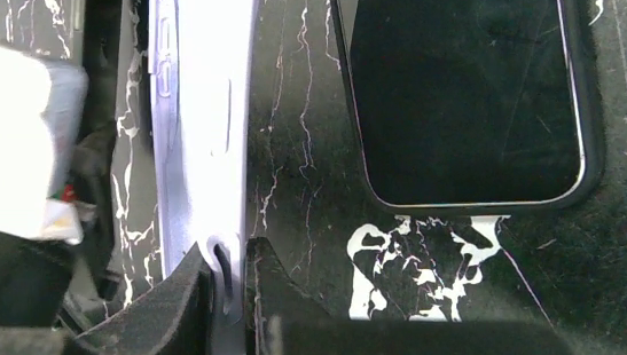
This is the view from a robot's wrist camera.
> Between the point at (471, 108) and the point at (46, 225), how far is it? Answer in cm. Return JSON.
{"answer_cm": 14.9}
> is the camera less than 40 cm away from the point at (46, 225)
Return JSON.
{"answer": true}
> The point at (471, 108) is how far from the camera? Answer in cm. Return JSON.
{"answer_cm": 15.3}
